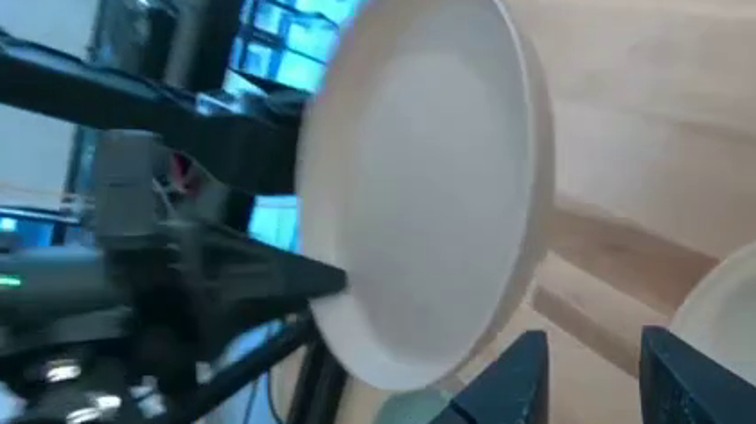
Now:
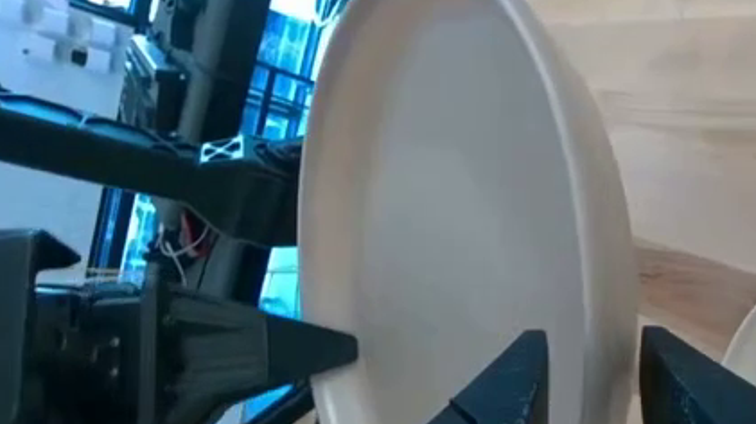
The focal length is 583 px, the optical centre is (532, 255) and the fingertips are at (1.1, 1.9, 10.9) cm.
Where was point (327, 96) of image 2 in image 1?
[332, 79]
